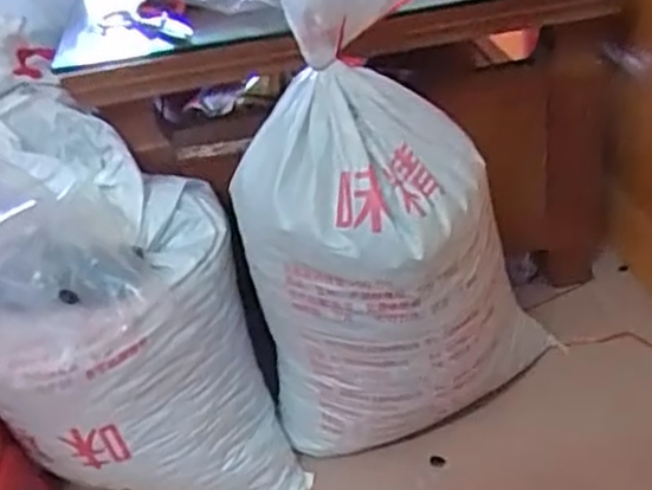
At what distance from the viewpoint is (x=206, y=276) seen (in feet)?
3.273

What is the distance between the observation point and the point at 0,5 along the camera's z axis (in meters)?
1.179

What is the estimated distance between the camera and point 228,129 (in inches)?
44.06

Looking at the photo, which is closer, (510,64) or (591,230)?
(510,64)

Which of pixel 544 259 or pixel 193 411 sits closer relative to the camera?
pixel 193 411

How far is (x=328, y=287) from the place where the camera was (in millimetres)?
921

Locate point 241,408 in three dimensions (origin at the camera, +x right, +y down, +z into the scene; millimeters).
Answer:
(-105, 207, 1037)

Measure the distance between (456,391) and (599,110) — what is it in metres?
0.490

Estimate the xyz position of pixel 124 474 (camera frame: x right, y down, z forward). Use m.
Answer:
(-0.247, 0.283, 1.023)

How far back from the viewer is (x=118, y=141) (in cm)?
103.1

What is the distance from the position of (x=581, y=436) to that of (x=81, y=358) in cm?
61.6

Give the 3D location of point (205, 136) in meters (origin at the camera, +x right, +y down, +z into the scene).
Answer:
(-0.161, -0.145, 1.120)

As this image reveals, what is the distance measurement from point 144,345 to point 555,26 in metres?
0.657

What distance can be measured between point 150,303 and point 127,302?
0.99 inches

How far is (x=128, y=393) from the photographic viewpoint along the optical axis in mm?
960

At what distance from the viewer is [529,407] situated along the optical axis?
1081 mm

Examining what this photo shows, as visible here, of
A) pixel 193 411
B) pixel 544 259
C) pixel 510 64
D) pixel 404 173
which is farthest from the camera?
pixel 544 259

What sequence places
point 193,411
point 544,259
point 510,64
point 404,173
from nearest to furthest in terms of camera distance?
point 404,173 → point 193,411 → point 510,64 → point 544,259

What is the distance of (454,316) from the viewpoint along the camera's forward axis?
954mm

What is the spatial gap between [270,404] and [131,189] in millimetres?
327

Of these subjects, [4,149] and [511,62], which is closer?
[4,149]

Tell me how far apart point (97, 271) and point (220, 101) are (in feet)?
1.689

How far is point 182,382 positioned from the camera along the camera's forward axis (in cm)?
97.7
